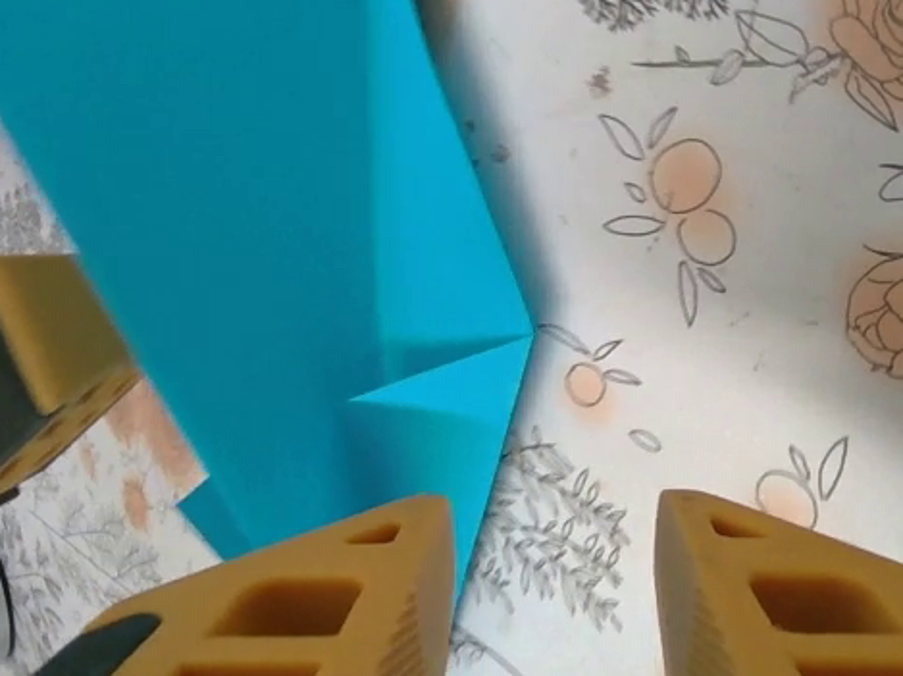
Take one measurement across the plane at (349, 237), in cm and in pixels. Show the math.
True span ≈ 6.6 cm
Edges: (115, 317), (481, 193)
Span in pixels = sqrt((481 - 115)^2 + (317 - 193)^2) = 386 px
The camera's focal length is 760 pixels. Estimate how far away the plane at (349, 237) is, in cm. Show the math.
Distance from the camera = focal length * true span / span in pixels = 760 * 6.6 / 386 = 13.0 cm
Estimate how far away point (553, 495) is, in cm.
14.5
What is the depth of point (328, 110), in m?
0.14
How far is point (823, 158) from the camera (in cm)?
10.4
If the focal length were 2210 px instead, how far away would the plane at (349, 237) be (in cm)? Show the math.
Distance from the camera = focal length * true span / span in pixels = 2210 * 6.6 / 386 = 37.8 cm
